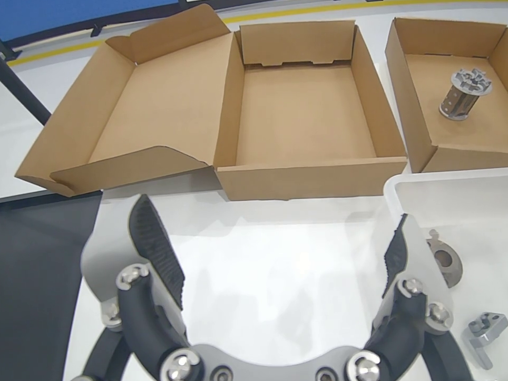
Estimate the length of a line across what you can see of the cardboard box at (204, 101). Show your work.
True span ≈ 45.4 cm
Opposite edges: (63, 98), (389, 106)
Apparent span = √((389 − 63)² + (106 − 98)²) = 326 px
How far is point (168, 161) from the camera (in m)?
0.265
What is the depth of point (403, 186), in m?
0.220
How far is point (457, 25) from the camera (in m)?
0.411
